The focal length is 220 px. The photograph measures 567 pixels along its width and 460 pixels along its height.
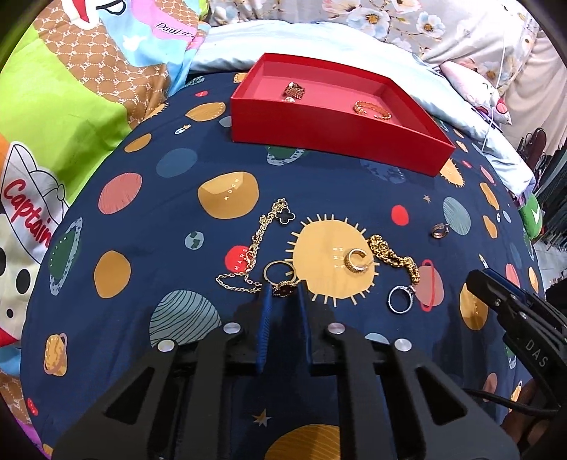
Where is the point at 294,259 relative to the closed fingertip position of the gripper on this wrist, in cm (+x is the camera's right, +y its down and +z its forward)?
(0.7, -1.5, 1.3)

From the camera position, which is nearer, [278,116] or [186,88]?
[278,116]

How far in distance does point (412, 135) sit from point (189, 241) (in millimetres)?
221

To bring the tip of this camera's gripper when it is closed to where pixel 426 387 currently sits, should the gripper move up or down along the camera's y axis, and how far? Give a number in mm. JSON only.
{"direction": "down", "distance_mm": 18}

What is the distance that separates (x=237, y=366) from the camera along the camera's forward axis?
0.210 ft

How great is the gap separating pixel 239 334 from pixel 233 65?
426 millimetres

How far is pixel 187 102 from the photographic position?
0.255m

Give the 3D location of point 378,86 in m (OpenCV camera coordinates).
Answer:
(0.183, -0.277, 0.326)

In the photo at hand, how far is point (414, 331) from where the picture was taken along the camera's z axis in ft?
0.398

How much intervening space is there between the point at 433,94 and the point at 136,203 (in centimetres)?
68.6

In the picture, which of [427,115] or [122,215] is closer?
[122,215]

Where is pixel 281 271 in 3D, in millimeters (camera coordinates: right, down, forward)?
(-1, 27, 138)

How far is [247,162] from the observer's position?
0.616 ft

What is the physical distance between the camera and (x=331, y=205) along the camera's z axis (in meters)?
0.173

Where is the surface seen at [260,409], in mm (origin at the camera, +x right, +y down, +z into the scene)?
(-13, 99, 89)

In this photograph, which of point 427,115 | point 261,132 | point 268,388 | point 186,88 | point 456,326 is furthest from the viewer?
point 186,88

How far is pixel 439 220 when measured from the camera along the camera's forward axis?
0.179 metres

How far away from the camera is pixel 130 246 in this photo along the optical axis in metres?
0.131

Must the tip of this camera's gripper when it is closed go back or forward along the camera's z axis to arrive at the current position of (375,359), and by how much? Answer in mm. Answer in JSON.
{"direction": "back", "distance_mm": 67}

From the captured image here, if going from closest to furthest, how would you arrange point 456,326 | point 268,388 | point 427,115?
point 268,388, point 456,326, point 427,115

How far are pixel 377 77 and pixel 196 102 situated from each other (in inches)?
12.80

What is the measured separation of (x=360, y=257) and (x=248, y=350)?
10.9cm

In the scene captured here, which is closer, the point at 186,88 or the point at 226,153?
the point at 226,153

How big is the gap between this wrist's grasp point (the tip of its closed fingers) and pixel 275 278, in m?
0.008

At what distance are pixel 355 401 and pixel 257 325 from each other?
0.050 meters

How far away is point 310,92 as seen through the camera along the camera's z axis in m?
0.299

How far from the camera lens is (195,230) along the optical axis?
5.74 inches
